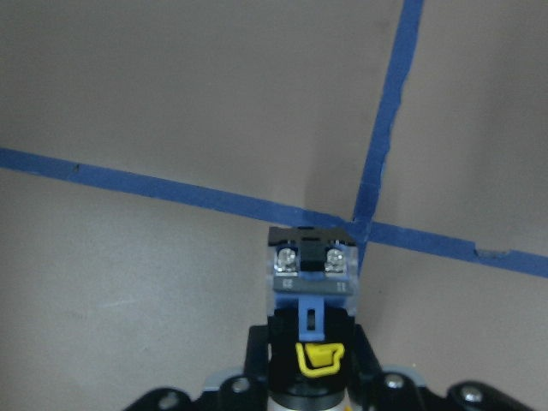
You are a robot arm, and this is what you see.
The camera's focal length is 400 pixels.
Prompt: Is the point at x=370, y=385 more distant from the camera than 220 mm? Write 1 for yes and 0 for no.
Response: 0

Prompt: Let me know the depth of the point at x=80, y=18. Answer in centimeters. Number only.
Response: 18.3

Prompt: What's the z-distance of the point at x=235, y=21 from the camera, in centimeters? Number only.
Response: 17.9

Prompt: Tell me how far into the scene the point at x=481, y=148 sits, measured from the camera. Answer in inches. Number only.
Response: 7.2

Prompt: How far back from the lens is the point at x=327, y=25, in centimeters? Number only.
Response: 17.7

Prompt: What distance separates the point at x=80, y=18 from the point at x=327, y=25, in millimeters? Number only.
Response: 114

